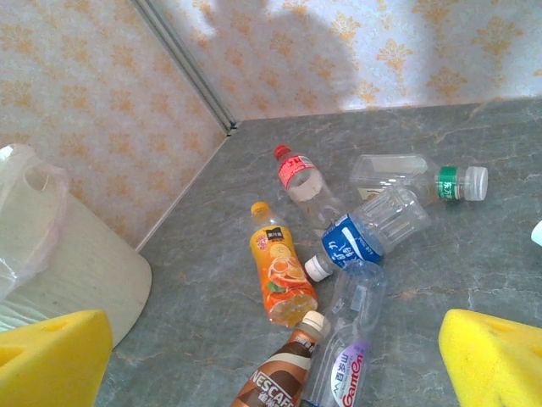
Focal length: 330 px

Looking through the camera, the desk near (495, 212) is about 0.388 m away.
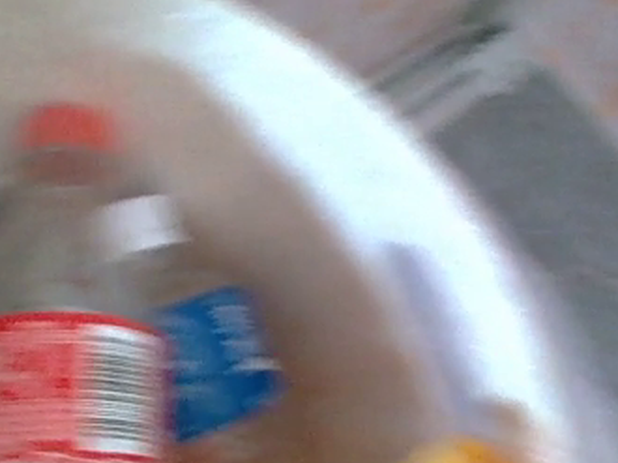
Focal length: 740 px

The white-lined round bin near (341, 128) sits 0.217 m from the camera.
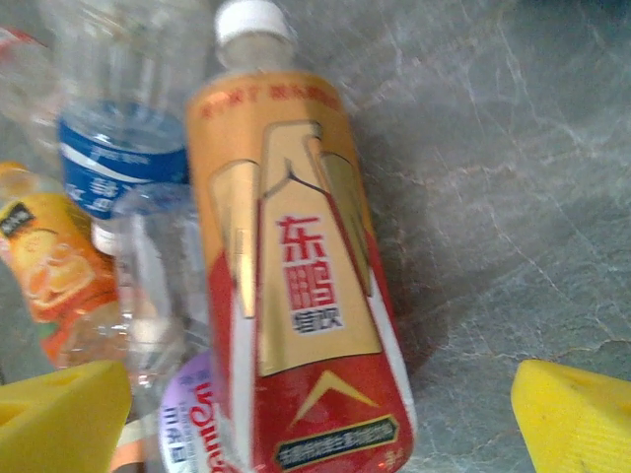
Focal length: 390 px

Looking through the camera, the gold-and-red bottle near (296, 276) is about 0.118 m away.
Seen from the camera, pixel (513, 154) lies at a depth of 0.138 m.
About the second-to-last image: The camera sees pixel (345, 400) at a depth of 0.278 m.
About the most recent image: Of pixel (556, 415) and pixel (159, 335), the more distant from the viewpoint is pixel (159, 335).
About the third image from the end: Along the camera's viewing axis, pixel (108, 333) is 0.094 m out.
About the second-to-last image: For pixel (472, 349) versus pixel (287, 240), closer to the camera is pixel (472, 349).
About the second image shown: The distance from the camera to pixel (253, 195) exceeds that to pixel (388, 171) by 0.049 m.
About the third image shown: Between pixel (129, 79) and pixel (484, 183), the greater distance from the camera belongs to pixel (129, 79).
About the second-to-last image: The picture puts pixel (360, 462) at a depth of 0.257 m.
